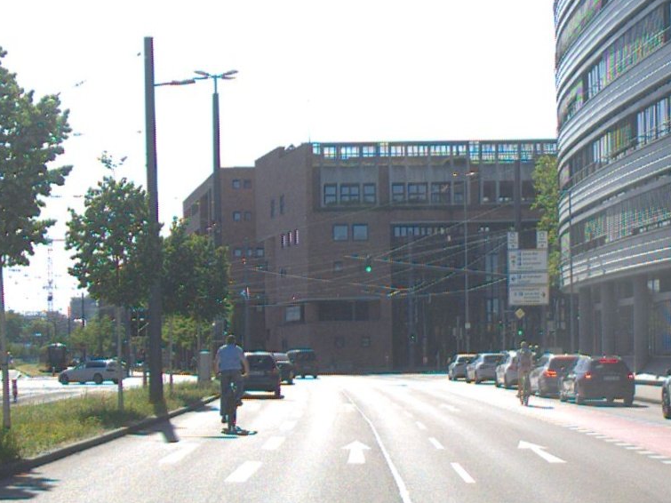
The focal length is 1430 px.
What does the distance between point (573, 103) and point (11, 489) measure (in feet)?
188

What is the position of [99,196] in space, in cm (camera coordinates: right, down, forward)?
(-575, -124, 3550)

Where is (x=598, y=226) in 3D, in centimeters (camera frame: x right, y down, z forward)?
(1186, -111, 6430)

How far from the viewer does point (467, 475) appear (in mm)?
17822

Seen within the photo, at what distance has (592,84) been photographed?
64904mm

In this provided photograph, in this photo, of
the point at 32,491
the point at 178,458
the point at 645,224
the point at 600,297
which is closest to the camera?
the point at 32,491

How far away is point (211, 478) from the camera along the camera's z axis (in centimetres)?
1756

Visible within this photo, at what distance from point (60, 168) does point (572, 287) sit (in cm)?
4710

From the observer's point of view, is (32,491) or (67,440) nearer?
(32,491)

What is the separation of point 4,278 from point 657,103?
120 feet

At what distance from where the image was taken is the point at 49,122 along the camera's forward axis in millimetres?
23495

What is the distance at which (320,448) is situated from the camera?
22.5 metres

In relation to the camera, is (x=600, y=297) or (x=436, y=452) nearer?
(x=436, y=452)

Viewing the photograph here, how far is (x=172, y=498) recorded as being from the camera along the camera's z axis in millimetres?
15293

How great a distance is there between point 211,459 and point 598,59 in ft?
156

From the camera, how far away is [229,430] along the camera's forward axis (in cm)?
2737

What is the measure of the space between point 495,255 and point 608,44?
19121 millimetres

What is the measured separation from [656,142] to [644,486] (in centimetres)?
4036

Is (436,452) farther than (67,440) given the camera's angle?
No

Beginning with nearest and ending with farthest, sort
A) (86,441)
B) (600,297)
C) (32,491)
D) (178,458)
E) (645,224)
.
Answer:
(32,491) < (178,458) < (86,441) < (645,224) < (600,297)

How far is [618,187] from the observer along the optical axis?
201 feet

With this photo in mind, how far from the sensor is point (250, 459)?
20.5m

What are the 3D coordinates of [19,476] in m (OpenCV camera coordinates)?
(-3.88, 2.65, 17.75)
